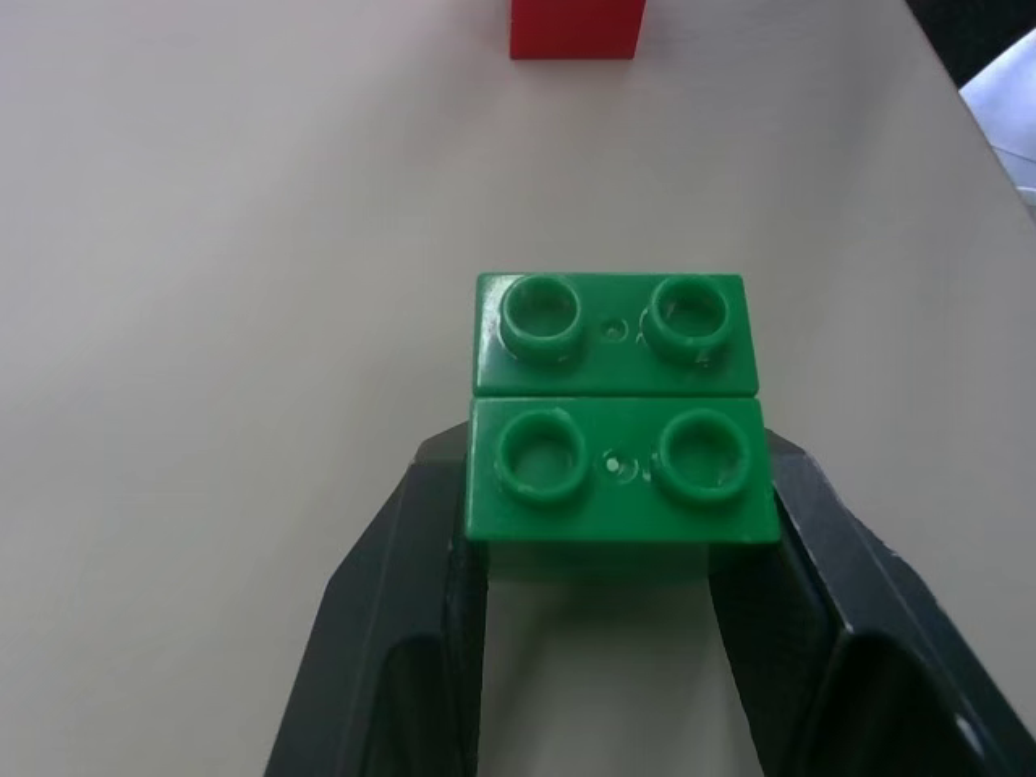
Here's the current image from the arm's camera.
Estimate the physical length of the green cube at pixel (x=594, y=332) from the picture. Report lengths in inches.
1.3 inches
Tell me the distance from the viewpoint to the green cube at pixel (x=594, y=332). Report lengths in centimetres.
7.8 centimetres
